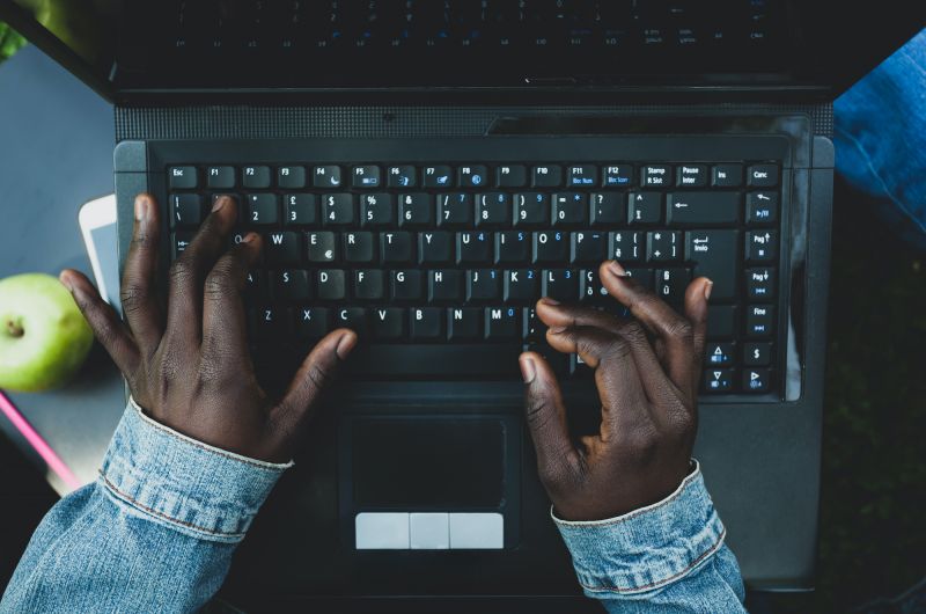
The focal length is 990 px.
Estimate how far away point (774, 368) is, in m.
0.52
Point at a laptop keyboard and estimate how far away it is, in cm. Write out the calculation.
Position in the image: (494, 257)
Edges: (175, 248), (777, 262)
Size in pixels = √((777 − 175)² + (262 − 248)²) = 602 px
True size ≈ 31.0 cm
Distance = focal length × true size ÷ size in pixels = 990 × 31.0 ÷ 602 = 51.0 cm
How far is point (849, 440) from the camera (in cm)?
68.6
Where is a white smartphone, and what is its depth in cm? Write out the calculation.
Position in the image: (102, 246)
Edges: (95, 199), (119, 314)
Size in pixels = √((119 − 95)² + (314 − 199)²) = 117 px
True size ≈ 6.5 cm
Distance = focal length × true size ÷ size in pixels = 990 × 6.5 ÷ 117 = 55.0 cm
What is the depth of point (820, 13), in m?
0.48
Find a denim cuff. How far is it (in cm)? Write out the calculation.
Position in the image: (185, 480)
Edges: (107, 452), (259, 507)
Size in pixels = √((259 − 107)² + (507 − 452)²) = 162 px
True size ≈ 8.0 cm
Distance = focal length × true size ÷ size in pixels = 990 × 8.0 ÷ 162 = 48.9 cm
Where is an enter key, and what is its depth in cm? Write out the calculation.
Position in the image: (715, 260)
Edges: (704, 231), (730, 298)
Size in pixels = √((730 − 704)² + (298 − 231)²) = 72 px
True size ≈ 3.7 cm
Distance = focal length × true size ÷ size in pixels = 990 × 3.7 ÷ 72 = 50.9 cm
